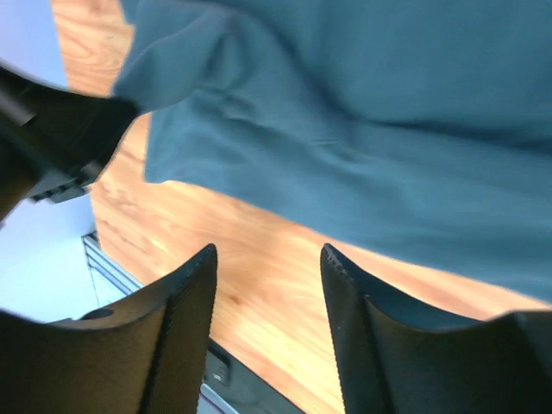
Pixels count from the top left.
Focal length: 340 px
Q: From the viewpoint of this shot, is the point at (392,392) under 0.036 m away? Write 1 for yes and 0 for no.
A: 0
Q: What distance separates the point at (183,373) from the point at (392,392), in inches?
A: Around 2.2 in
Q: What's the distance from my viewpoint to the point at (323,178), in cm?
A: Around 25.9 cm
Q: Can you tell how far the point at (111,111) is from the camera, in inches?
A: Around 10.0 in
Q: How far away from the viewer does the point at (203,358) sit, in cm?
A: Around 11.9 cm
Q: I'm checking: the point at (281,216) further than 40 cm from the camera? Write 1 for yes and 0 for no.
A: 0
